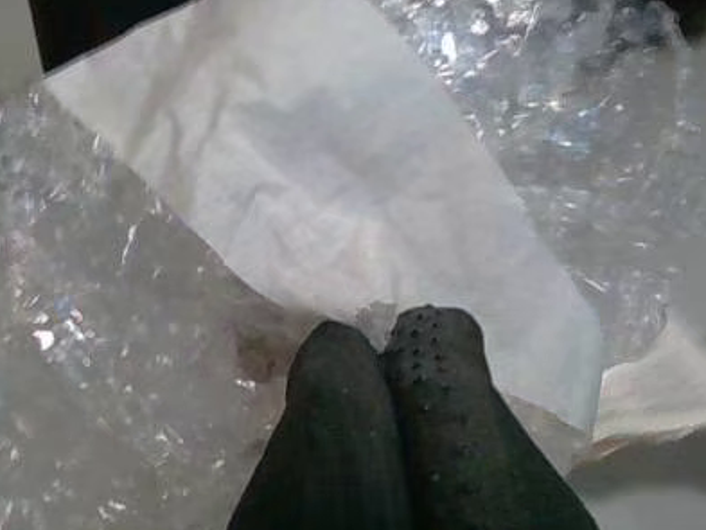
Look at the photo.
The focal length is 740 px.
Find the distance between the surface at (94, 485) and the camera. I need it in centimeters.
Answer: 10.6 centimeters.
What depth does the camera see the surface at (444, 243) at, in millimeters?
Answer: 113 millimeters.
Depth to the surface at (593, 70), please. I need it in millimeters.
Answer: 131 millimeters.
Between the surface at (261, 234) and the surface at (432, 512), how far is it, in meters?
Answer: 0.054 meters.
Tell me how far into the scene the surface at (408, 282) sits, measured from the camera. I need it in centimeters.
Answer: 10.8 centimeters.
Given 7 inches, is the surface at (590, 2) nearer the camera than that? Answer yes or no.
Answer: Yes.
